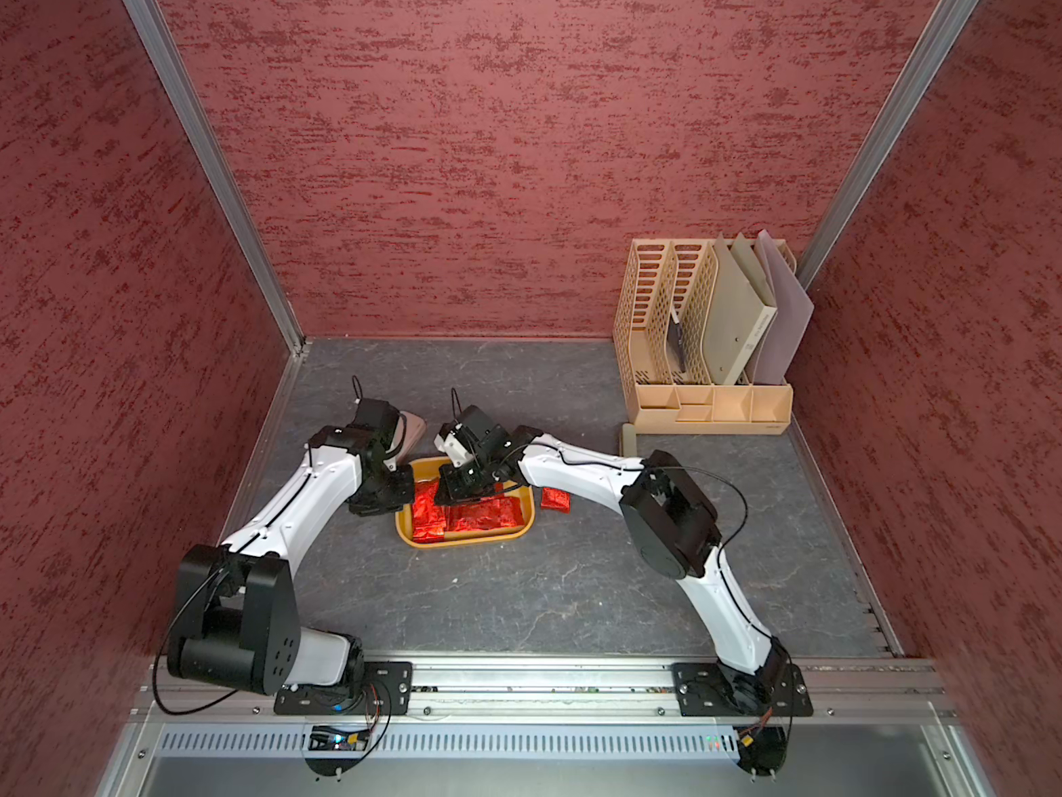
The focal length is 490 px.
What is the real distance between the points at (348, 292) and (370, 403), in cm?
53.4
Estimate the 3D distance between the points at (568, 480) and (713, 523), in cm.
18.2
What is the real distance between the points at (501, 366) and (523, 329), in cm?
12.8
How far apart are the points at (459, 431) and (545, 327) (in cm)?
54.3
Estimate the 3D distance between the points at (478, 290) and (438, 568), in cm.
62.0
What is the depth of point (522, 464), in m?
0.687
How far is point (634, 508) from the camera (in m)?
0.542
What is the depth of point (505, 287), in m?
1.151
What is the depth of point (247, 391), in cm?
105.8
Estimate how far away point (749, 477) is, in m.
1.008
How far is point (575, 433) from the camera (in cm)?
106.9
